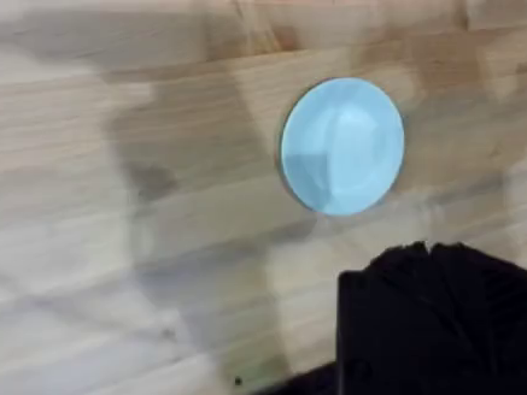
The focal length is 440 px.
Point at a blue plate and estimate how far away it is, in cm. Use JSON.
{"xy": [343, 145], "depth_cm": 37.4}
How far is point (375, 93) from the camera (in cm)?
37.2
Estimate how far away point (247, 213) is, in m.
0.361
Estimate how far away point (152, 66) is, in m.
0.306
